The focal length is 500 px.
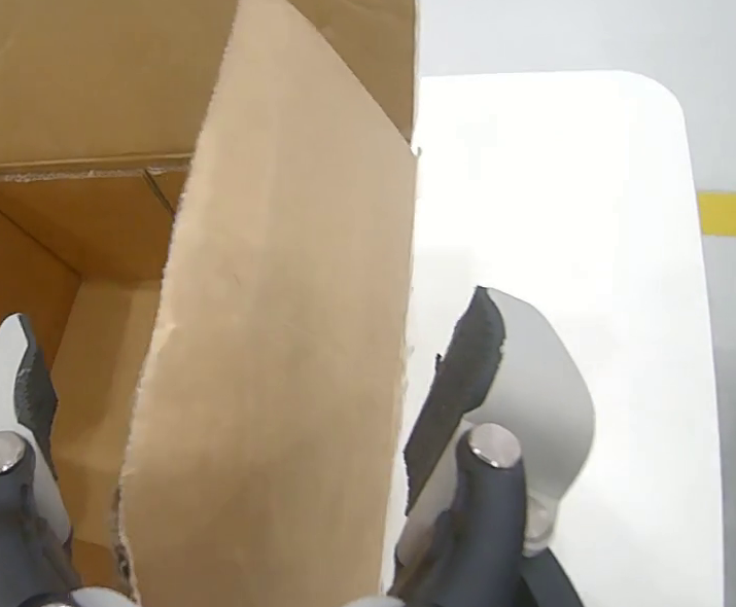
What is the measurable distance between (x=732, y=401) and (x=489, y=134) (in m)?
0.764

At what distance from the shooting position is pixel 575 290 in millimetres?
387

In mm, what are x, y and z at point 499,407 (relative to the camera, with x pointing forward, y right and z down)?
(92, 22, 18)

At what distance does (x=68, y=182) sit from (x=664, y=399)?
0.413m

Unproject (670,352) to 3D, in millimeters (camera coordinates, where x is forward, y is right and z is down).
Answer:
(366, 197, 33)

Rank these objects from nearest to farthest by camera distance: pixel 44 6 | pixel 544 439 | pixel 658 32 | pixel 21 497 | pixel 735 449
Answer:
pixel 21 497 → pixel 544 439 → pixel 44 6 → pixel 735 449 → pixel 658 32

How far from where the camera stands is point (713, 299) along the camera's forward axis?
0.995m

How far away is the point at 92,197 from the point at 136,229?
39 mm

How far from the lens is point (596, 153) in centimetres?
42.9

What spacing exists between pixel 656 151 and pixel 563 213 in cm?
9.0

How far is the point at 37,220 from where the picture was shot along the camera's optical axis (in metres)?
0.329

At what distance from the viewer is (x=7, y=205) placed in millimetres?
315

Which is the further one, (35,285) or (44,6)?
(35,285)

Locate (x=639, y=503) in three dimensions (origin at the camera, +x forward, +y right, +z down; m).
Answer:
(0.330, 0.163, 0.122)

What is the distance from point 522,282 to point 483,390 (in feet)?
1.026

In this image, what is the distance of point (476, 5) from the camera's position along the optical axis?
134.8 centimetres

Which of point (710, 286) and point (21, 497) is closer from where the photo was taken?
point (21, 497)

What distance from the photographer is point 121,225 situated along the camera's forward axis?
328 mm

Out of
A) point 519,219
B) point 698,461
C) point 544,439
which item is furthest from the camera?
point 519,219

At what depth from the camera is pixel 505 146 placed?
438 mm

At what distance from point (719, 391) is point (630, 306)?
0.703 meters

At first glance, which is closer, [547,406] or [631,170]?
[547,406]

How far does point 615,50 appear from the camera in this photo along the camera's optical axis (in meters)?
1.249
